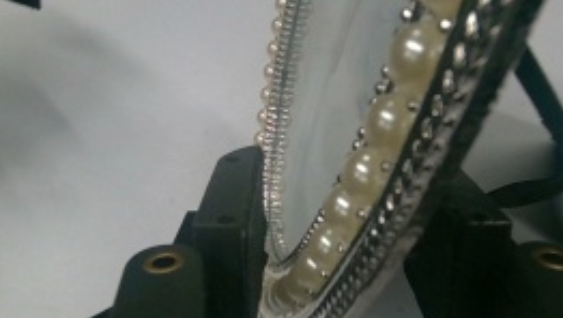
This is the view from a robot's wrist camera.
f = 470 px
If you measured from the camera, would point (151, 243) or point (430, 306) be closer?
Point (430, 306).
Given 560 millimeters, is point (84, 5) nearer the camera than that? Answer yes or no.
Yes.
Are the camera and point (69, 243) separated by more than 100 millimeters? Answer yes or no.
Yes.
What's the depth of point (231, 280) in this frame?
73 millimeters.
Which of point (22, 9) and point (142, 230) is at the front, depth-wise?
Point (142, 230).
